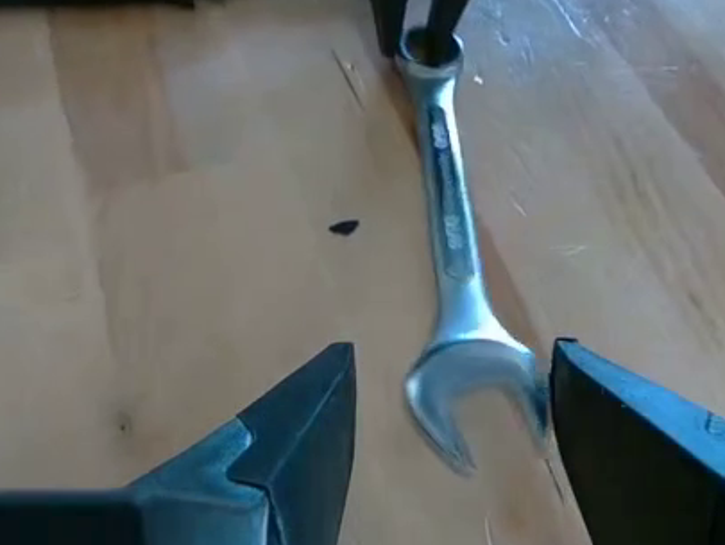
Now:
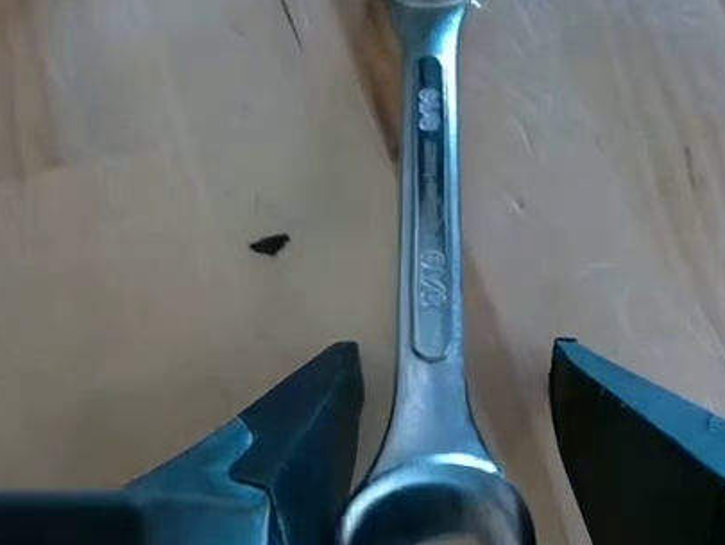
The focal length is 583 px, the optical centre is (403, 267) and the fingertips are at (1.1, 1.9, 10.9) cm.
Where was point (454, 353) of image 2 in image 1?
[475, 277]
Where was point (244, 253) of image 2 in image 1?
[324, 234]
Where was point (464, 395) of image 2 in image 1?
[485, 300]
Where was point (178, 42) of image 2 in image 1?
[270, 95]
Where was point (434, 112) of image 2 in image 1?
[443, 137]
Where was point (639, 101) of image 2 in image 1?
[597, 143]
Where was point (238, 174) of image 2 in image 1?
[317, 182]
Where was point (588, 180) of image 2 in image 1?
[566, 191]
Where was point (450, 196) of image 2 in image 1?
[460, 187]
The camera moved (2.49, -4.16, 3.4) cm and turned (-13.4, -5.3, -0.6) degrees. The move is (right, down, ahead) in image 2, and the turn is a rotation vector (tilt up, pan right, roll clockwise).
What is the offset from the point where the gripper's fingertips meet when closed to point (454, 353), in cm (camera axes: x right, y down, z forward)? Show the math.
In image 1: (475, 277)
Lens distortion: small
With the camera's turn undone = (475, 277) rotated by (13.4, 5.3, 0.6) degrees = (534, 139)
Parallax in y = 139 − 353 = -214 px
Pixels from centre = 139 − 267 = -128 px
Depth = (focal length × move down − pixels from centre × move ahead) / parallax = (583 × (-4.16) − (-128) × 3.4) / (-214) = (-2425.28 − (-435.2)) / (-214) = -1990.08 / (-214) = 9.3 cm
Right of the camera = (x − centre x) × depth / focal length = (454 − 403) × 9.3 / 583 = 0.8 cm
Down from the camera = (y − centre y) × depth / focal length = (353 − 267) × 9.3 / 583 = 1.4 cm
From the fingertips = (right, down, depth) − fingertips = (0.8, 1.4, 9.3) − (1.1, 1.9, 10.9) = (-0.3, -0.5, -1.6) cm
Between the fingers? yes
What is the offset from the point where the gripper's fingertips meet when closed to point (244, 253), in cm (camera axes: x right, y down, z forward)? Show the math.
In image 1: (324, 234)
Lens distortion: small
With the camera's turn undone = (324, 234) rotated by (13.4, 5.3, 0.6) degrees = (378, 93)
Parallax in y = 93 − 253 = -160 px
Pixels from centre = 93 − 267 = -174 px
Depth = (focal length × move down − pixels from centre × move ahead) / parallax = (583 × (-4.16) − (-174) × 3.4) / (-160) = (-2425.28 − (-591.6)) / (-160) = -1833.68 / (-160) = 11.5 cm
Right of the camera = (x − centre x) × depth / focal length = (244 − 403) × 11.5 / 583 = -3.1 cm
Down from the camera = (y − centre y) × depth / focal length = (253 − 267) × 11.5 / 583 = -0.3 cm
From the fingertips = (right, down, depth) − fingertips = (-3.1, -0.3, 11.5) − (1.1, 1.9, 10.9) = (-4.2, -2.2, 0.6) cm
Between the fingers? maybe
